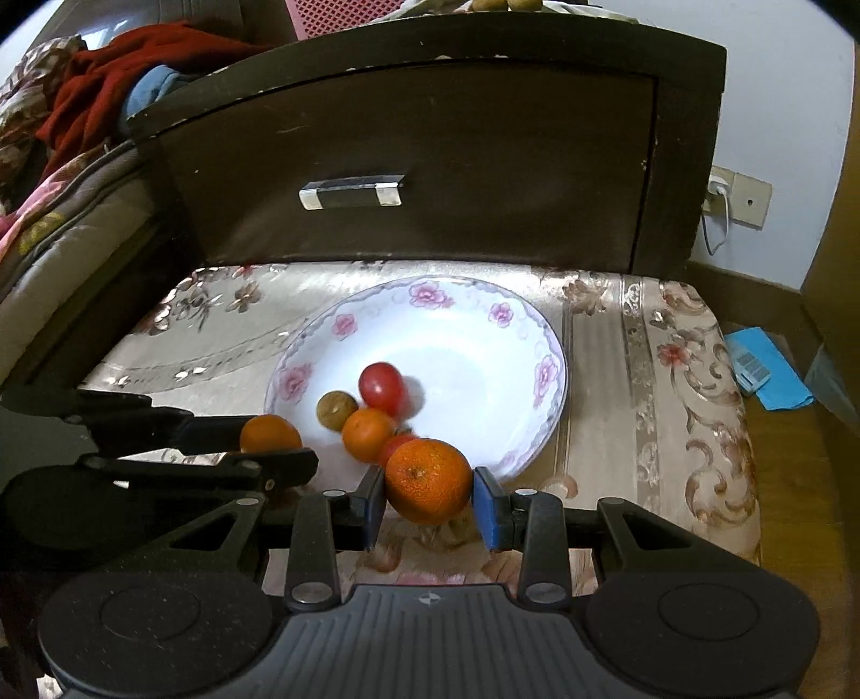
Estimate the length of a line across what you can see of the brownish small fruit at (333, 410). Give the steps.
Real span ≈ 2.5 cm
Edges: (322, 426), (347, 393)
Apparent span = √((347 − 322)² + (426 − 393)²) = 41 px
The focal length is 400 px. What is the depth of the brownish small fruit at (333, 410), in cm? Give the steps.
Depth = focal length × real span / apparent span = 400 × 2.5 / 41 = 24.4 cm
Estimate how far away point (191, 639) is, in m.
0.04
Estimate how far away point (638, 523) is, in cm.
7.4
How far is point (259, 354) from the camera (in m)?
0.30
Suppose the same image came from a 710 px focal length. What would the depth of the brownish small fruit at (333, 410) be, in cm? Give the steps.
Depth = focal length × real span / apparent span = 710 × 2.5 / 41 = 43.3 cm
